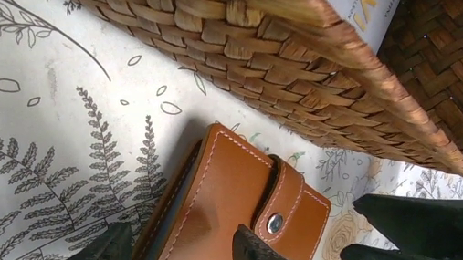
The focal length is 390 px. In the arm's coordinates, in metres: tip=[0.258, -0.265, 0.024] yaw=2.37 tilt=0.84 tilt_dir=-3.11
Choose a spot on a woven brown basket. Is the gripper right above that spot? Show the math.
Woven brown basket: pixel (431, 89)
Going straight down, the gripper lands at: (178, 232)
Error right in the image ≈ 0.126 m
Error up in the image ≈ 0.050 m
Image right, in the arm's axes = (cos(yaw), sin(yaw)) = (cos(2.37), sin(2.37)) = (-0.717, 0.697)
Image up, in the arm's axes = (-sin(yaw), cos(yaw)) = (-0.697, -0.717)
Move = error right × image right + error up × image up = 0.126 × (-0.717, 0.697) + 0.050 × (-0.697, -0.717) = (-0.125, 0.052) m
Target = tip + move = (0.258, -0.265) + (-0.125, 0.052) = (0.133, -0.213) m
Distance to move = √((-0.125)² + 0.052²) = 0.135 m
Lined up (within 0.02 m)? 0.135 ≥ 0.02, so no
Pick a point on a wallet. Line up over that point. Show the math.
Wallet: pixel (235, 187)
Going straight down, the gripper lands at: (178, 232)
Error right in the image ≈ 0.026 m
Error up in the image ≈ 0.013 m
Image right, in the arm's axes = (cos(yaw), sin(yaw)) = (cos(2.37), sin(2.37)) = (-0.717, 0.697)
Image up, in the arm's axes = (-sin(yaw), cos(yaw)) = (-0.697, -0.717)
Move = error right × image right + error up × image up = 0.026 × (-0.717, 0.697) + 0.013 × (-0.697, -0.717) = (-0.028, 0.009) m
Target = tip + move = (0.258, -0.265) + (-0.028, 0.009) = (0.230, -0.256) m
Distance to move = √((-0.028)² + 0.009²) = 0.029 m
Lined up to begin with (within 0.02 m)? 0.029 ≥ 0.02, so no
